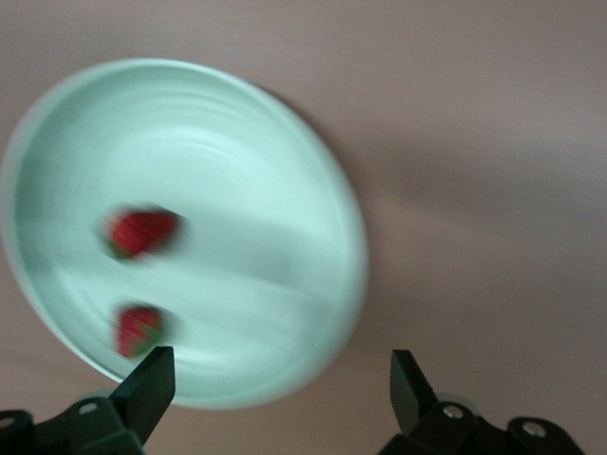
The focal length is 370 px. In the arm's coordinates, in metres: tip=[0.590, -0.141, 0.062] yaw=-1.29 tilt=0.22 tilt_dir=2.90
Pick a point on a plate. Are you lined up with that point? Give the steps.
Plate: at (247, 190)
Where the gripper would land: (298, 312)
Gap right in the picture ~ -0.026 m
Gap up in the picture ~ 0.071 m
Picture right, in the arm's axes = (cos(yaw), sin(yaw)) = (cos(-1.29), sin(-1.29)) = (0.277, -0.961)
Picture up, in the arm's axes = (-sin(yaw), cos(yaw)) = (0.961, 0.277)
Move = gap right * picture right + gap up * picture up = -0.026 * (0.277, -0.961) + 0.071 * (0.961, 0.277) = (0.061, 0.045) m
Goal = tip + move = (0.590, -0.141) + (0.061, 0.045) = (0.651, -0.096) m
Distance to move = sqrt(0.061**2 + 0.045**2) = 0.076 m
Lined up (within 0.02 m)? 0.076 >= 0.02, so no
